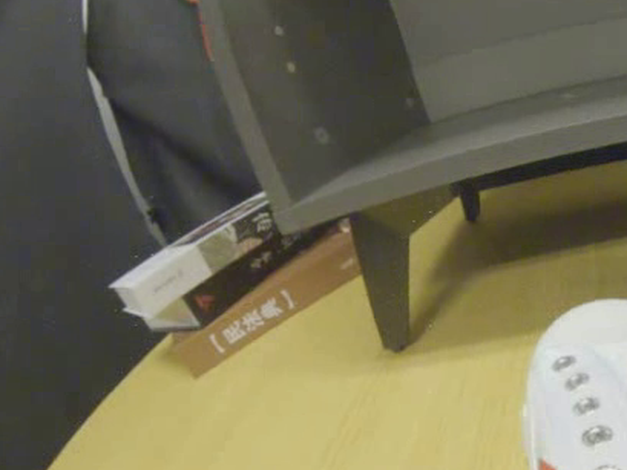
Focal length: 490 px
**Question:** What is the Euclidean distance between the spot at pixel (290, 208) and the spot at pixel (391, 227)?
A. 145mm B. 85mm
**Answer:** B

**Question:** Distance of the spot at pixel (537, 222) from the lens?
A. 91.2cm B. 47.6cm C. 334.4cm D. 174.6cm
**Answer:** B

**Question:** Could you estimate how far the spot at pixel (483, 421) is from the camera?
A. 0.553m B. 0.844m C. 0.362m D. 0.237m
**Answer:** D

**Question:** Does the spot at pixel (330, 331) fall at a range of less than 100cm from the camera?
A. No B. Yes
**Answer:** B

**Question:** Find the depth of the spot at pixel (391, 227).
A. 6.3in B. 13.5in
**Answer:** B

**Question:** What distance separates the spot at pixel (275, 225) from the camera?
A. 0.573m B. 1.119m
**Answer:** A

